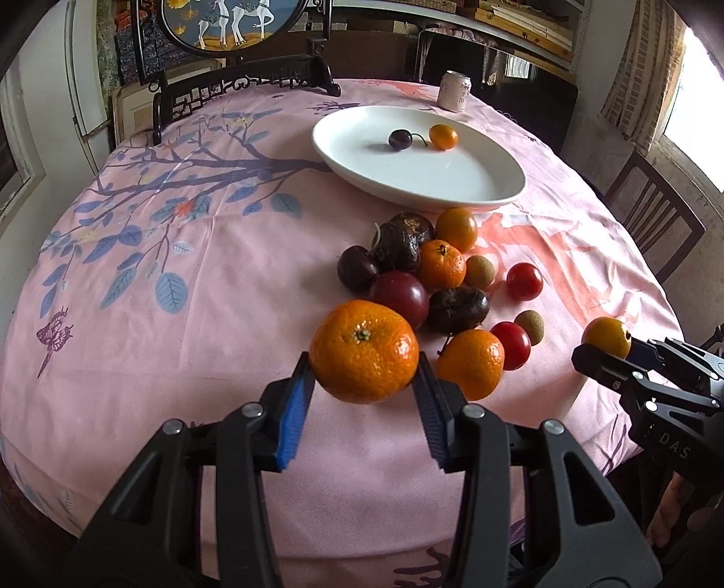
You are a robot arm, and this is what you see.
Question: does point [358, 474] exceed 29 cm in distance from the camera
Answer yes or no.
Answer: No.

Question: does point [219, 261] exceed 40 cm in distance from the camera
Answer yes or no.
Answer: No.

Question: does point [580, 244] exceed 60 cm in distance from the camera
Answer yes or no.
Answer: No.

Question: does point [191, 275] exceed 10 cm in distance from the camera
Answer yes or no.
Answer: Yes.

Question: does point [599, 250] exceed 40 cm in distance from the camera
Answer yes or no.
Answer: No.

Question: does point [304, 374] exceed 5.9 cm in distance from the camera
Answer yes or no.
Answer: Yes.

